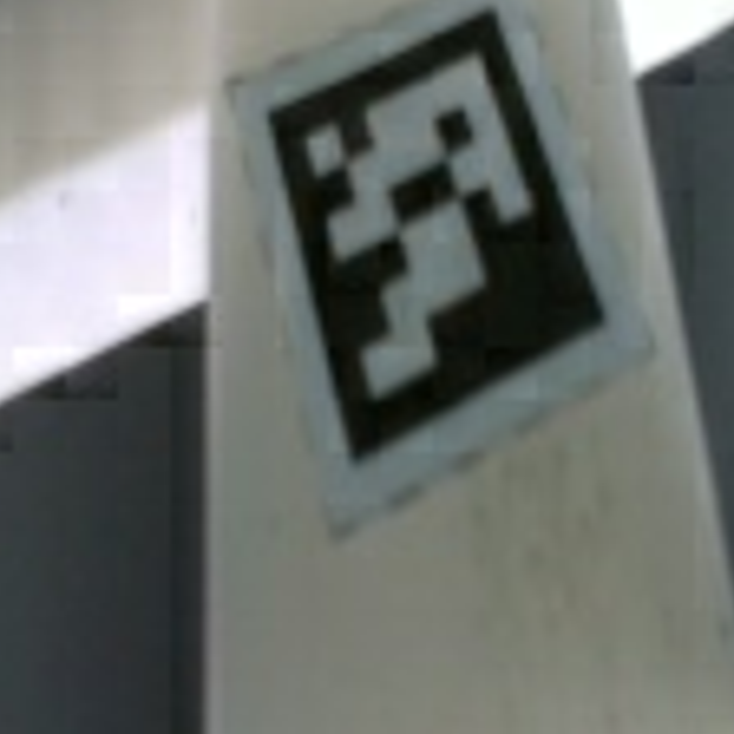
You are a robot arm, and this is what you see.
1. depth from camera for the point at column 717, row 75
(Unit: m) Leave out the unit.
0.206
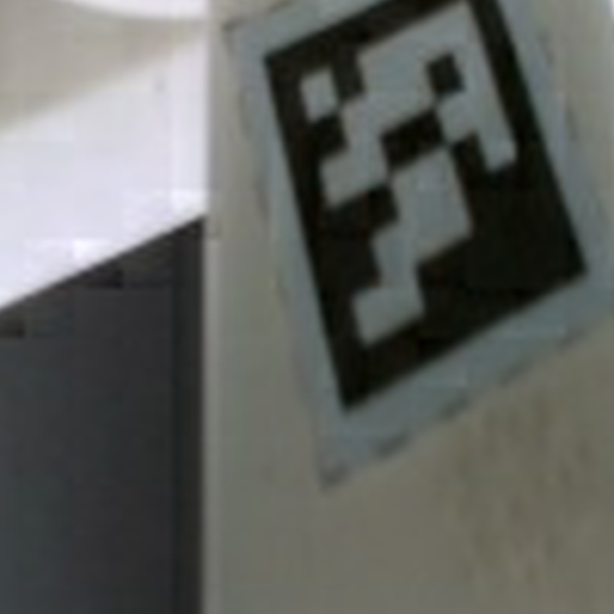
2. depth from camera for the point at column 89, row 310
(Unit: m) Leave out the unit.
0.207
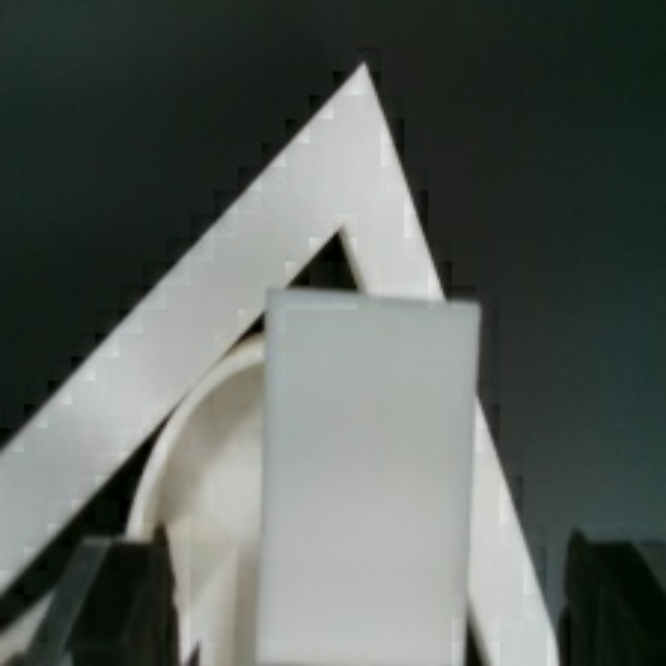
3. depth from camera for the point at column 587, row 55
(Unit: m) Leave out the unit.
0.181
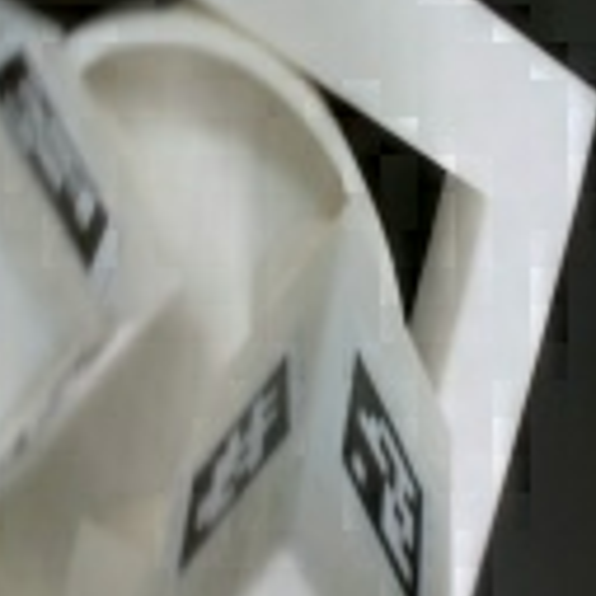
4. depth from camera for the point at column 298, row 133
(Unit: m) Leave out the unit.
0.167
